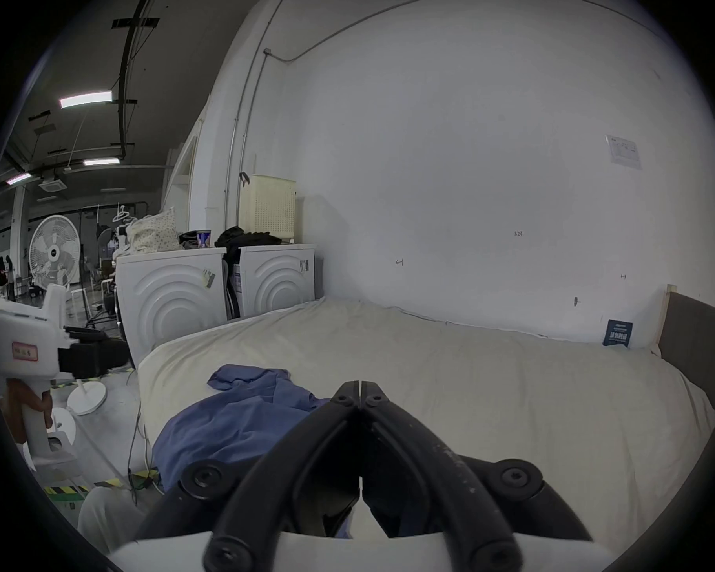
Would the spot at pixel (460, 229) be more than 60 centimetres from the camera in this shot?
Yep
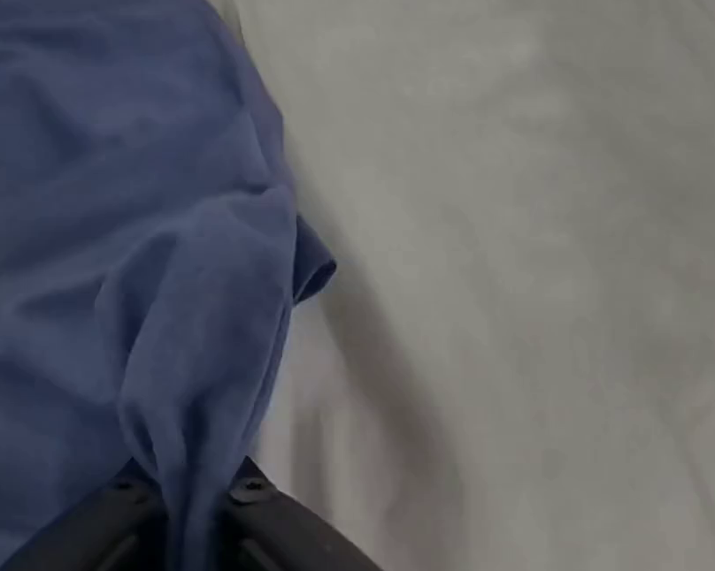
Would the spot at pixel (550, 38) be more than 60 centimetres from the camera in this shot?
Nope
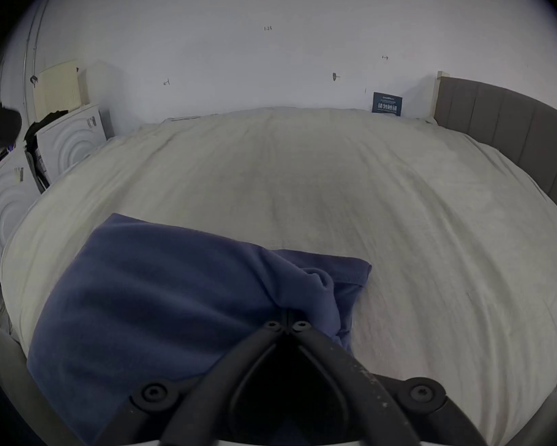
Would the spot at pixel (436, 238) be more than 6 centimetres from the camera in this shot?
Yep
